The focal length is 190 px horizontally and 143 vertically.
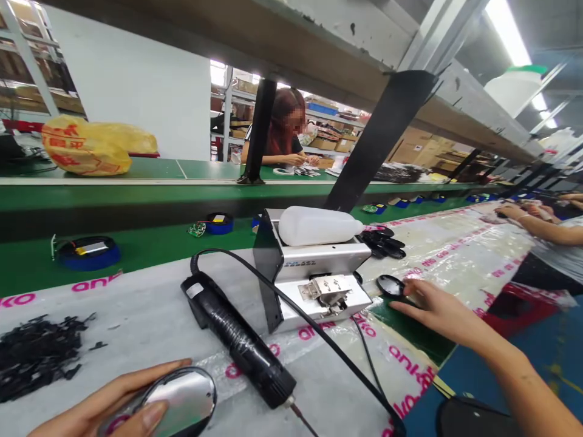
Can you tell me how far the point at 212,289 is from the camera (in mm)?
254

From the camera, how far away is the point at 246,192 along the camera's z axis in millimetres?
640

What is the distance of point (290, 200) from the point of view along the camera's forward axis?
0.653 metres

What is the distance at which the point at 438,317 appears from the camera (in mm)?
284

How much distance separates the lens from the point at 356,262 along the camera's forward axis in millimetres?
269

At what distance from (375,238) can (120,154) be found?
2.584 feet

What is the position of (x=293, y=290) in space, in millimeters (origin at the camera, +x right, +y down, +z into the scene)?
(2, 120, 239)

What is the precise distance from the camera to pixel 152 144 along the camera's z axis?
1.917 feet

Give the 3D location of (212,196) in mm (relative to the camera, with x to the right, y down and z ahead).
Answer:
(-240, -90, 572)

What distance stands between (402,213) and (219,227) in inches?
33.88

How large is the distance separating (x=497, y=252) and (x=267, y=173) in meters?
0.974

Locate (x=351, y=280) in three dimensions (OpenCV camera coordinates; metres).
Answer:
(0.086, 0.120, 0.277)

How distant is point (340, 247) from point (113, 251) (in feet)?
1.156

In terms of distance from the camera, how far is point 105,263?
0.293 metres

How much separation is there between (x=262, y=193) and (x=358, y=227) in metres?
0.455

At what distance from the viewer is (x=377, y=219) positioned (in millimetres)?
802

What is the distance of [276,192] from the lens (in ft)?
2.217
